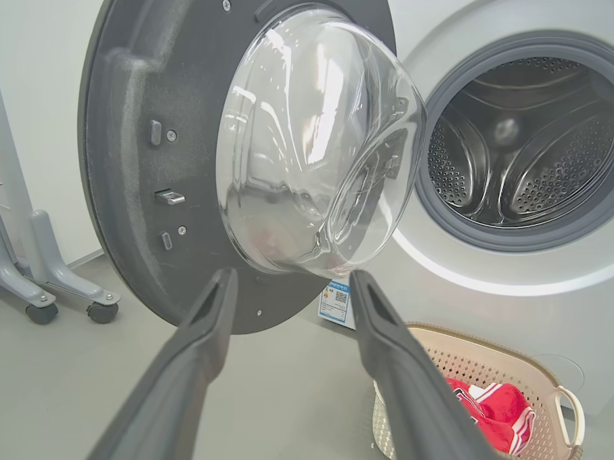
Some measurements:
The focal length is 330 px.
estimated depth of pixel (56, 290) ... 68 cm.
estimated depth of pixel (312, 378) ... 65 cm.
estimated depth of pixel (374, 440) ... 55 cm.
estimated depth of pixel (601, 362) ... 56 cm.
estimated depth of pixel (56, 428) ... 45 cm.
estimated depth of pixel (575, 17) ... 48 cm.
